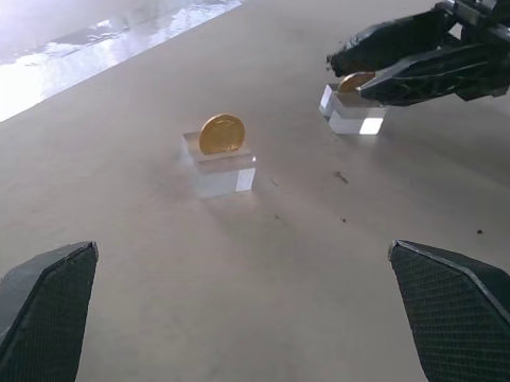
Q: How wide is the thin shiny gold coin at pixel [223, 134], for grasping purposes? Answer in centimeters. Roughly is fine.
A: 2 cm
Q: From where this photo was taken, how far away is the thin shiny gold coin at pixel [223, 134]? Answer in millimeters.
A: 213 mm
